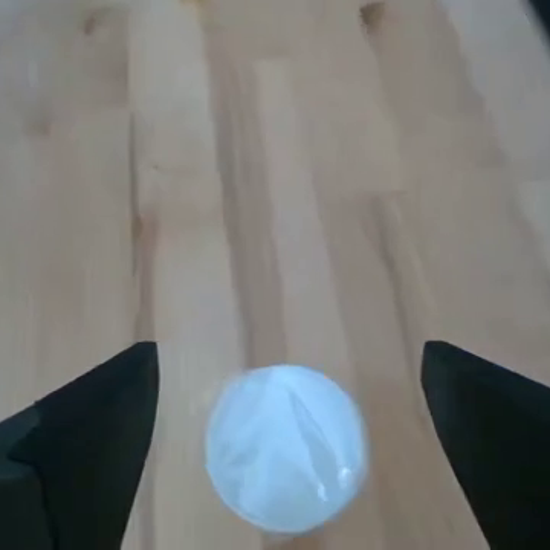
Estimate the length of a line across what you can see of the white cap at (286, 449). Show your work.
Actual size ≈ 4.4 cm
Endpoints: (207, 449), (365, 449)
Size in the image = 365 - 207 = 158 px
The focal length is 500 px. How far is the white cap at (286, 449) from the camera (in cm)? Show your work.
Depth = focal length × actual size / size in the image = 500 × 4.4 / 158 = 13.9 cm
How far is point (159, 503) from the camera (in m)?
0.196
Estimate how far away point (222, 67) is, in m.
0.285
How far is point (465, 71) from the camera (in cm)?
26.4
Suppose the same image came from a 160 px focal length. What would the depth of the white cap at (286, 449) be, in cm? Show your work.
Depth = focal length × actual size / size in the image = 160 × 4.4 / 158 = 4.5 cm
